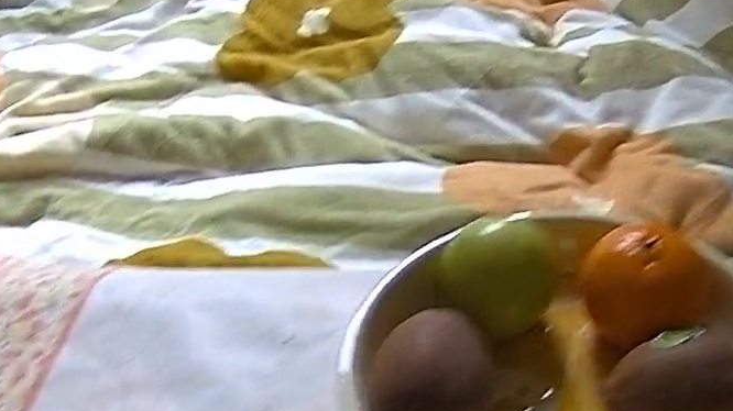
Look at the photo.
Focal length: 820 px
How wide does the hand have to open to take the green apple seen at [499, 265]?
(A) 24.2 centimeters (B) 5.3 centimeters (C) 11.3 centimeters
B
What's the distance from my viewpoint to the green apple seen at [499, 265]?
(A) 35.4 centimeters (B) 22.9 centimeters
A
